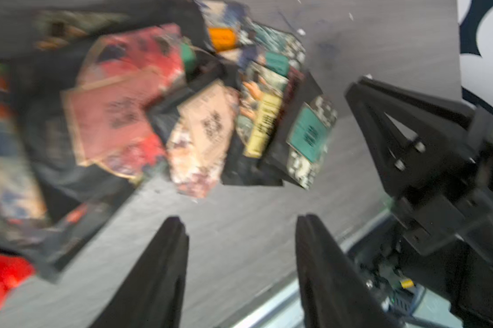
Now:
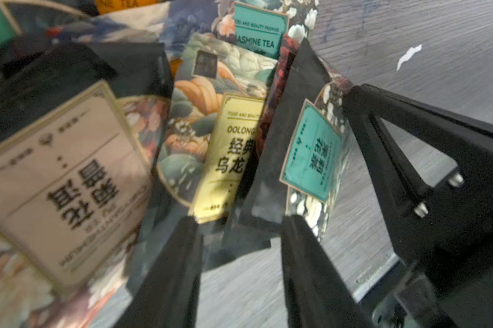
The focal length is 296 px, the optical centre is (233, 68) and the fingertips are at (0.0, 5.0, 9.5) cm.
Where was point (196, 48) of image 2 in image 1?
[251, 68]
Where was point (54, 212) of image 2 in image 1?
[202, 128]
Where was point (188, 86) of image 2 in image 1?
[248, 85]
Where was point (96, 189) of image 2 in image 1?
[216, 124]
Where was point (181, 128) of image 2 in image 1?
[245, 104]
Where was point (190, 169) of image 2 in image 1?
[248, 124]
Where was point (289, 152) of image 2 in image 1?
[293, 129]
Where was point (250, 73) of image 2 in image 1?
[273, 83]
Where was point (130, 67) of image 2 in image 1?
[231, 73]
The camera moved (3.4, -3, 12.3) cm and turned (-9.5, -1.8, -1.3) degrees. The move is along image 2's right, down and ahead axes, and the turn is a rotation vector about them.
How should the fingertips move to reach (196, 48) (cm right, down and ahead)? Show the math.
Same point in image 1: (251, 68)
Lens distortion: small
Corrected for the turn = (251, 68) rotated by (9.5, 1.8, 1.3) degrees = (261, 19)
Shift in x = 261 - 196 = 65 px
Pixels from centre = 261 - 233 = 28 px
Depth = (focal length × move right - pixels from centre × move ahead) / shift = (296 × 3.4 - 28 × 12.3) / 65 = (1006.4 - 344.4) / 65 = 662 / 65 = 10.2 cm
Right of the camera = (x - centre x) × depth / focal length = (196 - 233) × 10.2 / 296 = -1.3 cm
Down from the camera = (y - centre y) × depth / focal length = (48 - 68) × 10.2 / 296 = -0.7 cm
From the fingertips = (right, down, depth) - fingertips = (-1.3, -0.7, 10.2) - (0.0, 5.0, 9.5) = (-1.3, -5.7, 0.7) cm
Would the fingertips close on that exact spot? no
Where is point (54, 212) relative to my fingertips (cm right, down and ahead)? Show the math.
Same point in image 1: (202, 128)
Lens distortion: small
Corrected for the turn = (202, 128) rotated by (9.5, 1.8, 1.3) degrees = (211, 77)
Shift in x = 211 - 54 = 157 px
Pixels from centre = 211 - 233 = -22 px
Depth = (focal length × move right - pixels from centre × move ahead) / shift = (296 × 3.4 - (-22) × 12.3) / 157 = (1006.4 - (-270.6)) / 157 = 1277 / 157 = 8.1 cm
Right of the camera ≈ -5.0 cm
Down from the camera ≈ 3.7 cm
From the fingertips = (right, down, depth) - fingertips = (-5.0, 3.7, 8.1) - (0.0, 5.0, 9.5) = (-5.0, -1.3, -1.4) cm
Would the fingertips close on that exact spot? no
